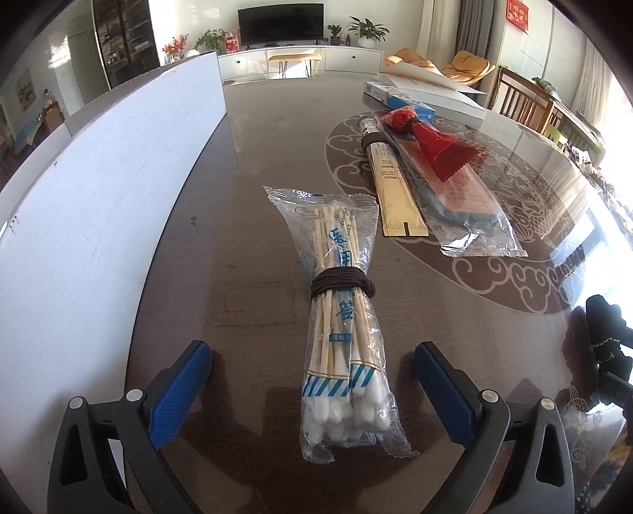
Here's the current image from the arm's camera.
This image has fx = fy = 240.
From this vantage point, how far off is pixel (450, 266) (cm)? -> 14.1 centimetres.
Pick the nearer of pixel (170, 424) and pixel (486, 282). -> Pixel (170, 424).
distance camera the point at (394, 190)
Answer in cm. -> 16.1 centimetres.
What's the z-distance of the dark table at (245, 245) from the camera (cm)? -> 14.9 centimetres.
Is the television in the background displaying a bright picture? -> No, the television screen is dark.
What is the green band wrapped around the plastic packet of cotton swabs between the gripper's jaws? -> The band around the packet of cotton swabs is dark brown or black rather than green, and it appears to be an elastic tie.
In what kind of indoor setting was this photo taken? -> A home living area.
